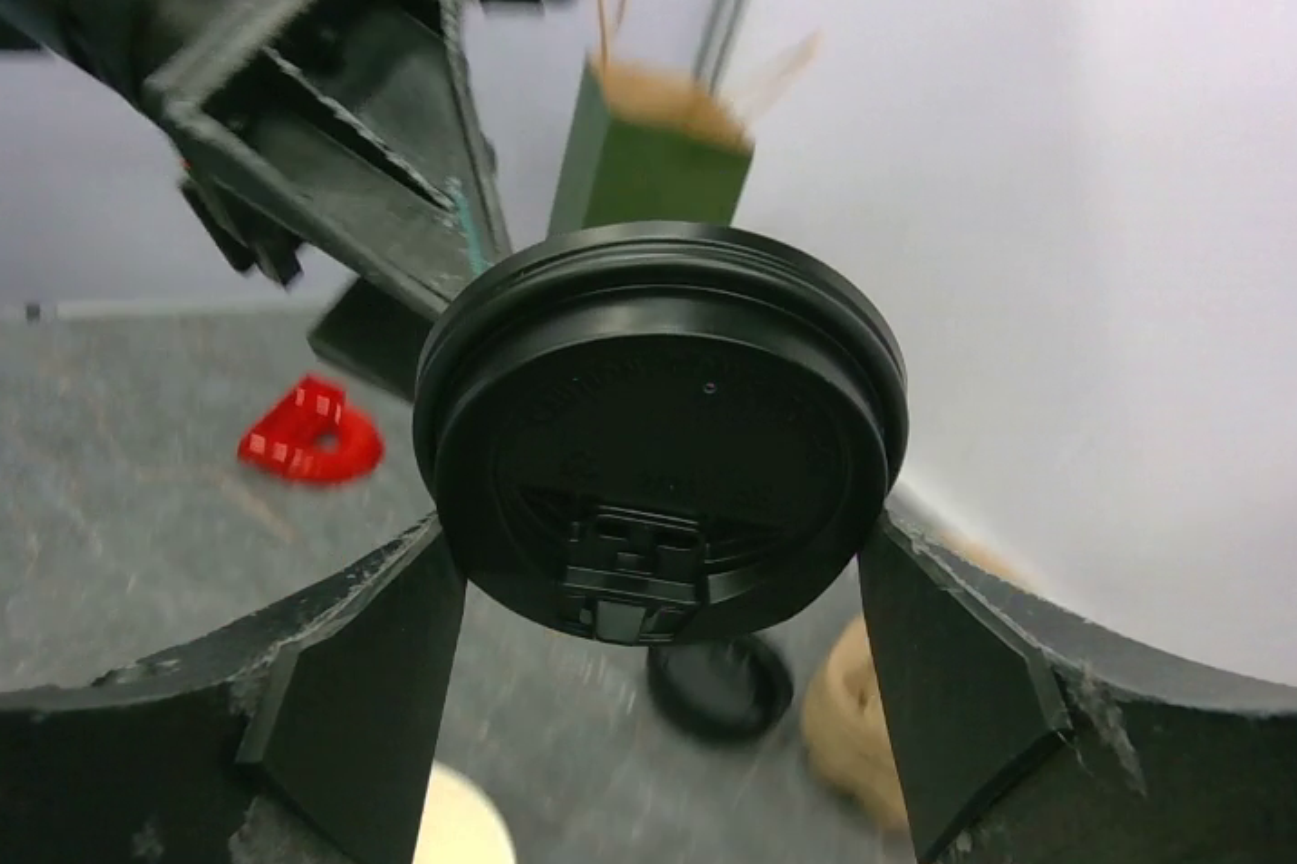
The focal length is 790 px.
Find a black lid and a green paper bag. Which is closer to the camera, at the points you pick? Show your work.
Black lid: at (662, 384), depth ≈ 11.4 cm
Green paper bag: at (656, 153), depth ≈ 54.5 cm
Comparison: 11.4 < 54.5
Answer: black lid
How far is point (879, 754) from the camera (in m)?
0.402
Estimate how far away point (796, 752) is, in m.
0.473
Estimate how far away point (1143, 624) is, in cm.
65.1
